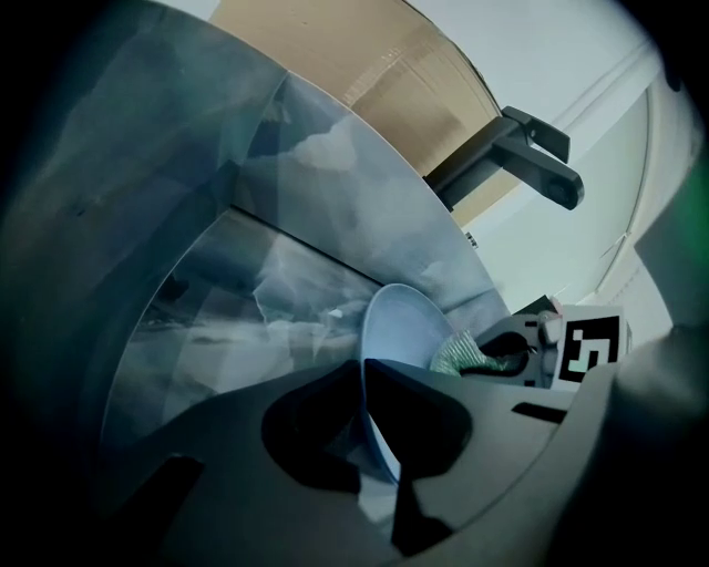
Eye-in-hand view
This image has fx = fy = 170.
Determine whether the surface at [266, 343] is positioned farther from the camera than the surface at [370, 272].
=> Nope.
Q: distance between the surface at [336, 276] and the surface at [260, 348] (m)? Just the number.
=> 0.113
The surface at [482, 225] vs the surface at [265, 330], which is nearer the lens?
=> surface at [265, 330]
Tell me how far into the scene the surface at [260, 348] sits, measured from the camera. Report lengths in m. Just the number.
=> 0.095
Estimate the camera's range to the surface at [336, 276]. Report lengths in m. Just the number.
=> 0.190
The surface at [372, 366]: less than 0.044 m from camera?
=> Nope.
